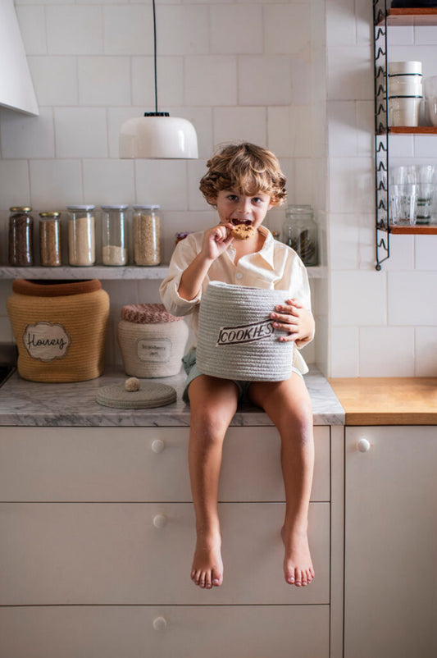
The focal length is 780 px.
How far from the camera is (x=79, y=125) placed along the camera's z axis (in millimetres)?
2475

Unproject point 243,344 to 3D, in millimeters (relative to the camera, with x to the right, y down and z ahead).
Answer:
(58, 36, 1839)

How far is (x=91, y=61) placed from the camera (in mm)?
2447

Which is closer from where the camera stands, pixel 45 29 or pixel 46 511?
pixel 46 511

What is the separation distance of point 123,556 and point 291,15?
1.69 meters

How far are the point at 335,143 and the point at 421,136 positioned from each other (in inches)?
10.8

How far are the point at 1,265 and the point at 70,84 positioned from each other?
615 millimetres

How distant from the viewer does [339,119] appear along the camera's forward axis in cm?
225

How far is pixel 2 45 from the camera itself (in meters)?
2.20

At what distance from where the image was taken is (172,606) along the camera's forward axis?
2096 mm

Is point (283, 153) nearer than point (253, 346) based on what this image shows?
No

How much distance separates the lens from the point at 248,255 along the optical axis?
2053 mm

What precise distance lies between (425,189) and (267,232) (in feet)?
1.56

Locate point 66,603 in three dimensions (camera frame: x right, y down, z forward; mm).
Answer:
(-409, 740, 2100)

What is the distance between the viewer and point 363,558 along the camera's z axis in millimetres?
2074

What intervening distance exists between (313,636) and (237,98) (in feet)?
5.28

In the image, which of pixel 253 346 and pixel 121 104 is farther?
pixel 121 104

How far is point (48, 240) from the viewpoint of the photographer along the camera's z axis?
96.0 inches

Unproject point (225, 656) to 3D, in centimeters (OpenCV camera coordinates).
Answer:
(2, 89, 212)

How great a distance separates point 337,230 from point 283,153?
36cm

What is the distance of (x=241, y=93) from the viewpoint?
2.46 meters
